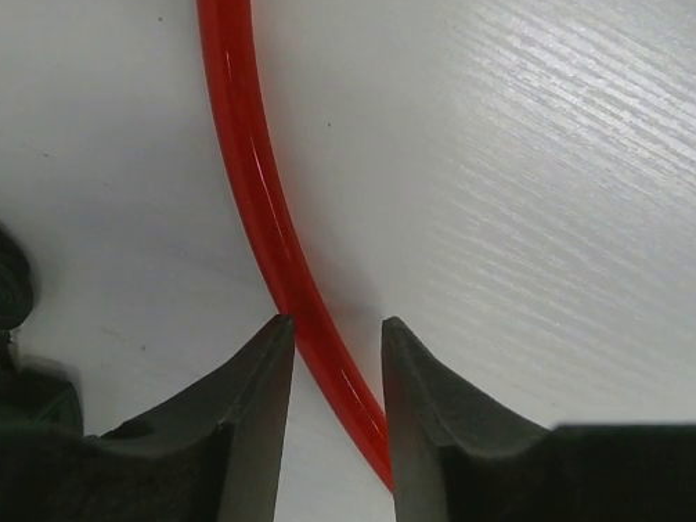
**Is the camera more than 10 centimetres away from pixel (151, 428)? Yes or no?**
no

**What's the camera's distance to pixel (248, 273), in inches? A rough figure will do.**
6 inches

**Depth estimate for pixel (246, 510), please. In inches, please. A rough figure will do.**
3 inches

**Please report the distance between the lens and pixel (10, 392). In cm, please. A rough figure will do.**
17 centimetres

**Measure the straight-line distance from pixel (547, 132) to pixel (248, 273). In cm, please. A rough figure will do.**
9 centimetres

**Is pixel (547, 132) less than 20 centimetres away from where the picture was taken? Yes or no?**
yes

